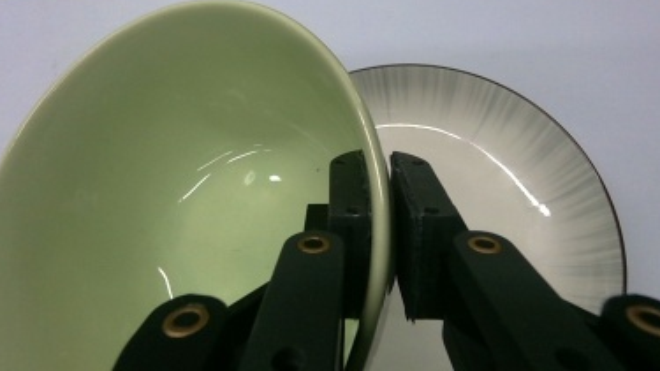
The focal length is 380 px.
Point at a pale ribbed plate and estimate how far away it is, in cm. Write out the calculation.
Position in the image: (516, 173)
Edges: (389, 66), (623, 271)
Size in pixels = √((623 − 389)² + (271 − 66)²) = 311 px
Physical size ≈ 13.6 cm
Depth = focal length × physical size ÷ size in pixels = 380 × 13.6 ÷ 311 = 16.6 cm
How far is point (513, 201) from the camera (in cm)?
17.9
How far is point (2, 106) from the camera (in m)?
0.307
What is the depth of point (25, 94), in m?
0.308
